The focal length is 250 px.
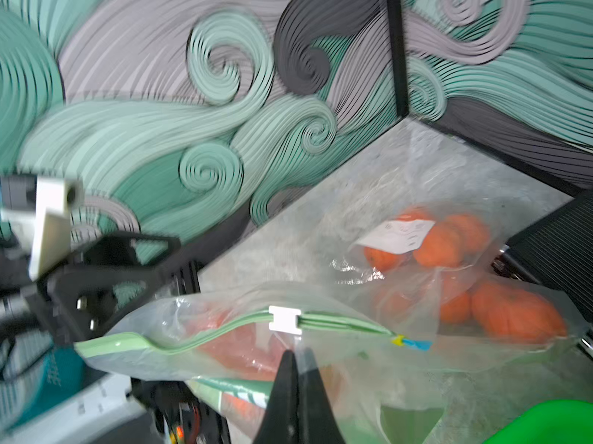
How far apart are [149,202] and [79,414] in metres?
0.379

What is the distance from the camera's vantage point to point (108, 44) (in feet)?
1.351

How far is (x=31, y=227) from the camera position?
0.206 meters

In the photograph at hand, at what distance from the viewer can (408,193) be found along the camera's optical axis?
1.860 ft

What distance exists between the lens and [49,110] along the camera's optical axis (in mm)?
424

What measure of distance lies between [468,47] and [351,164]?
0.318 metres

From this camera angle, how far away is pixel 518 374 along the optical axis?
34.2cm

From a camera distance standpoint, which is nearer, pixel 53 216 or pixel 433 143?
pixel 53 216

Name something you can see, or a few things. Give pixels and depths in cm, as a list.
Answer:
- black flat box [585,238]: 34.8 cm

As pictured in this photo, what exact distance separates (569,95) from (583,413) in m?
0.406

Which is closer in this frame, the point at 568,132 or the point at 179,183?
the point at 568,132

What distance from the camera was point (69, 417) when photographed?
37.0cm

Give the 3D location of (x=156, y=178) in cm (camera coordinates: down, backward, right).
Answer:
(-9.3, -56.2, -31.7)

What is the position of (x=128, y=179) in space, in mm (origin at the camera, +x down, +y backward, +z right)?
(-86, -537, -365)

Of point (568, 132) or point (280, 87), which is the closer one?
point (568, 132)

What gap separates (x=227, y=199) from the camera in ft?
2.223

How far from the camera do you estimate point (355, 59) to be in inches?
24.59

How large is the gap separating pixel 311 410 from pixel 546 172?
2.050 ft
